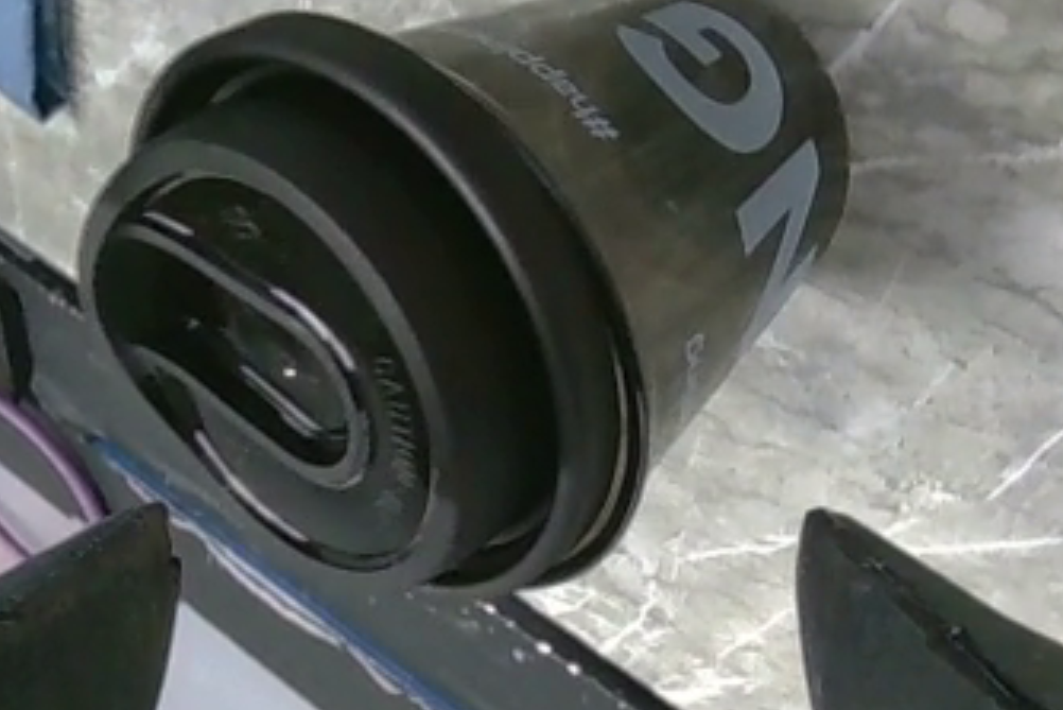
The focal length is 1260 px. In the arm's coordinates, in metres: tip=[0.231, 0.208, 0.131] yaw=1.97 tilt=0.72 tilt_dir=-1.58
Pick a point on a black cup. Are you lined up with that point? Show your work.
Black cup: at (431, 278)
Where the gripper would land if lowered straight down: (577, 462)
Offset right in the picture ~ -0.016 m
Offset up in the picture ~ 0.025 m
Picture right, in the arm's axes = (cos(yaw), sin(yaw)) = (cos(1.97), sin(1.97)) = (-0.389, 0.921)
Picture up, in the arm's axes = (-sin(yaw), cos(yaw)) = (-0.921, -0.389)
Move = offset right * picture right + offset up * picture up = -0.016 * (-0.389, 0.921) + 0.025 * (-0.921, -0.389) = (-0.017, -0.024) m
New position = tip + move = (0.231, 0.208) + (-0.017, -0.024) = (0.214, 0.184) m
Distance to move = sqrt((-0.017)**2 + (-0.024)**2) = 0.029 m
Lined up (within 0.02 m)? 0.029 >= 0.02, so no
